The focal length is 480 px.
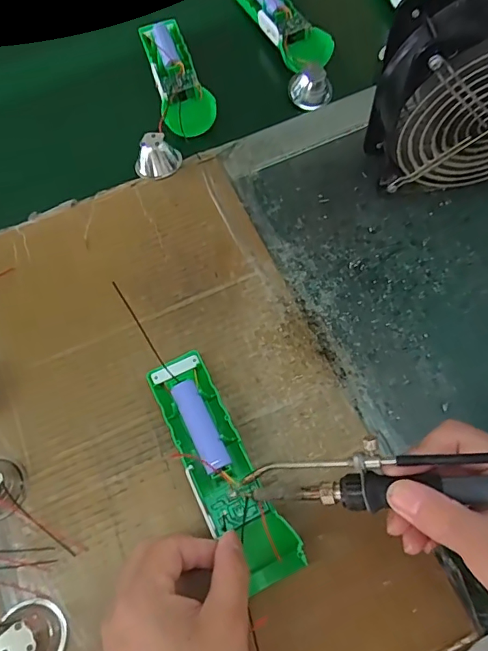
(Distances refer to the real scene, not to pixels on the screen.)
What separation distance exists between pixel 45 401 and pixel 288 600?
22.1 cm

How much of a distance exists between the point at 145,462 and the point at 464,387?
0.24 metres

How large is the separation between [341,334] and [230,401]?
101 millimetres

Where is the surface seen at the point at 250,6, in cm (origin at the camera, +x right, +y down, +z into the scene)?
(0.6, -31.5, 47.4)

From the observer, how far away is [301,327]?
0.37m

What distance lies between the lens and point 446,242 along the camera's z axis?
393 millimetres

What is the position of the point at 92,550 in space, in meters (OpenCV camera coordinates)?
(-0.101, 0.149, 0.317)

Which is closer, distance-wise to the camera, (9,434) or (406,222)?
(9,434)

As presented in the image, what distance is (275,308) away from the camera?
1.238 feet

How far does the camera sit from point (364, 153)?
421 millimetres

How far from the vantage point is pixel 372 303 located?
0.38 meters

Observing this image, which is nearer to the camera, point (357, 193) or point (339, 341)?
point (339, 341)

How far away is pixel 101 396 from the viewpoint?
1.188 feet

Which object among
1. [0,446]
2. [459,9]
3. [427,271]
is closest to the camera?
[459,9]

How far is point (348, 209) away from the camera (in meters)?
0.41

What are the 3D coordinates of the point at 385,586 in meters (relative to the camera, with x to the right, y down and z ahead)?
(0.090, 0.166, 0.306)

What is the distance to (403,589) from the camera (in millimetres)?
303

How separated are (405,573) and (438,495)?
10.1 centimetres

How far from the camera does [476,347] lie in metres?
0.36

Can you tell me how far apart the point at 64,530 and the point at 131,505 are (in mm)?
46

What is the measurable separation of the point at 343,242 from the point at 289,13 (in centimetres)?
23.3

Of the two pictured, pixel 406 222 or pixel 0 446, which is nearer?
pixel 0 446

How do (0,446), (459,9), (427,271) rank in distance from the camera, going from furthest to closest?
(427,271) > (0,446) > (459,9)
